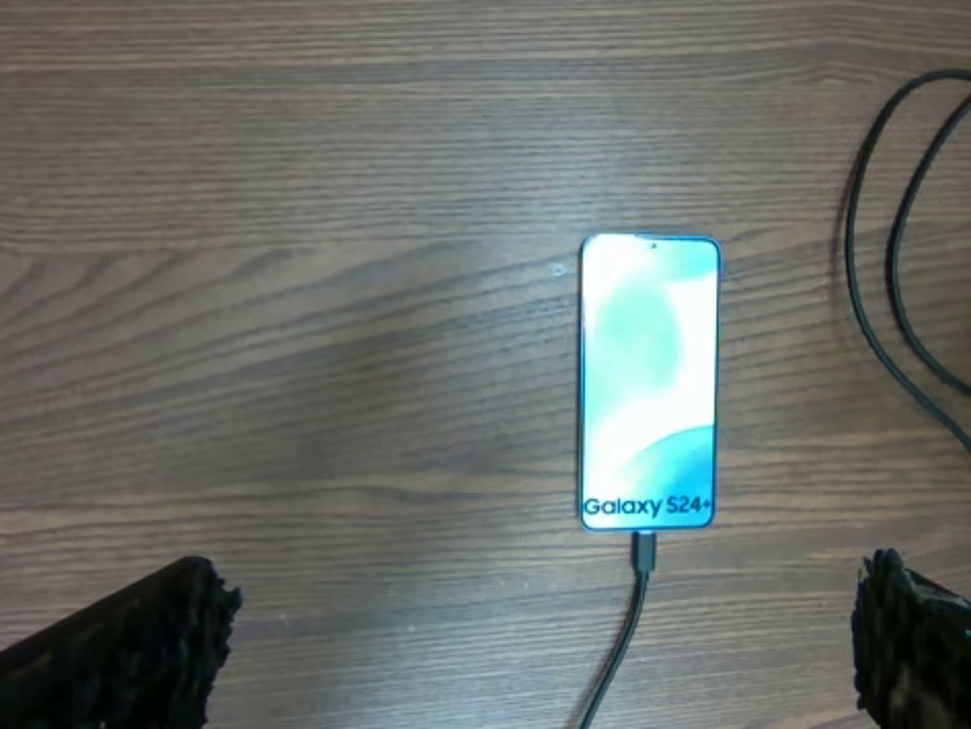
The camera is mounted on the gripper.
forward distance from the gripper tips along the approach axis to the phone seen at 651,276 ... 27 cm.
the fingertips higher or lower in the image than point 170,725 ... Higher.
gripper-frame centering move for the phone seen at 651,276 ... Right by 5 cm, down by 4 cm.
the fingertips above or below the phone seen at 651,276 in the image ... Below.
